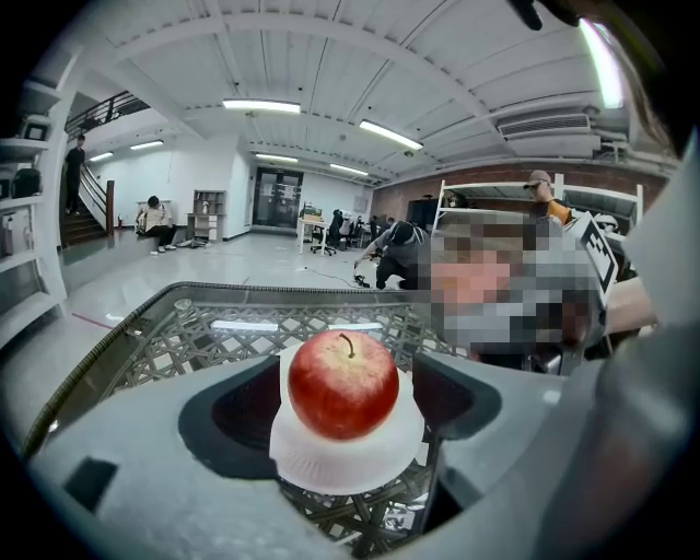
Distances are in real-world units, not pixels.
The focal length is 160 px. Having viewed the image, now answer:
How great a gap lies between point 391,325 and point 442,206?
350.1 cm

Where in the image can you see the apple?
(341,383)

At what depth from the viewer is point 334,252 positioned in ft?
14.161

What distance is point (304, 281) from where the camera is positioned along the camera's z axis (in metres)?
2.147

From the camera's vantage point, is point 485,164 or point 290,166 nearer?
point 485,164

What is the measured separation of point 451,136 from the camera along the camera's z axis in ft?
7.667

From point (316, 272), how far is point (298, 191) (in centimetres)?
398.4

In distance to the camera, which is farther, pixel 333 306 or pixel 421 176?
pixel 421 176

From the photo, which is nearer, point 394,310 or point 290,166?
point 394,310

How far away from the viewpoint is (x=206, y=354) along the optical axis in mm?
157

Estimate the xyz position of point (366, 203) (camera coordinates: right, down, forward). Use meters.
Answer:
(0.567, -2.497, 5.417)

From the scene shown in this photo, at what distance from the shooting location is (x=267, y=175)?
15.832 ft

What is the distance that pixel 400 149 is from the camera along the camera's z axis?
344.1 cm

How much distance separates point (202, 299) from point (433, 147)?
4.564 metres

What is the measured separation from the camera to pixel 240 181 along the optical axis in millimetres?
3911

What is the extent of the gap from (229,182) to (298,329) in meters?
5.028

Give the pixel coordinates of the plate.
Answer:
(343,467)

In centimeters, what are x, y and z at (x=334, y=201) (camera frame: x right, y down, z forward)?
(-55.1, -250.8, 526.5)

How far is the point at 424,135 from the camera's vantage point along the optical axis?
8.490 feet
